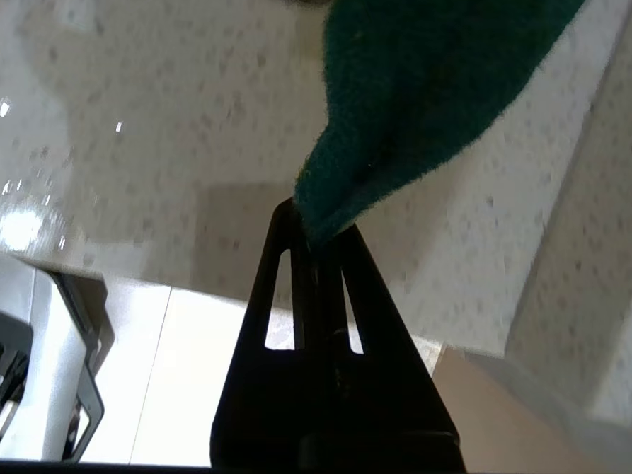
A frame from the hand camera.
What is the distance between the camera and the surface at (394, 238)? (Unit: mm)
171
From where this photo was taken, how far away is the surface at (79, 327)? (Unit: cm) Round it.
72
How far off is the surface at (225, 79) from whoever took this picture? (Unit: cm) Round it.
14
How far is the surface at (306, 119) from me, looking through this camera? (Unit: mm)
153
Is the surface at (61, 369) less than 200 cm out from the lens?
Yes.
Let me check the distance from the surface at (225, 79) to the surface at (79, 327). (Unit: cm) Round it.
71
